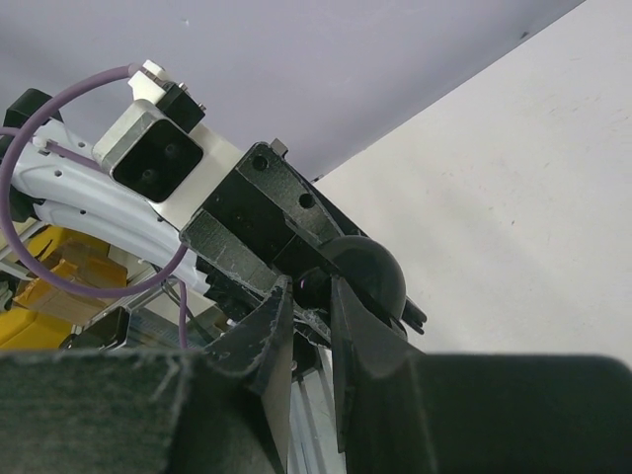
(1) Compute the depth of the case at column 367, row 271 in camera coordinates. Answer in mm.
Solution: About 149 millimetres.
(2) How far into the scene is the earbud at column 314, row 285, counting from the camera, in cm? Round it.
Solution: About 15 centimetres.
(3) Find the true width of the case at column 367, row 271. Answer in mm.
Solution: About 18 millimetres.
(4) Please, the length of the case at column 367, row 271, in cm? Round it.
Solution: About 4 centimetres.
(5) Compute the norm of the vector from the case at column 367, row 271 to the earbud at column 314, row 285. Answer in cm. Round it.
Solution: About 2 centimetres.
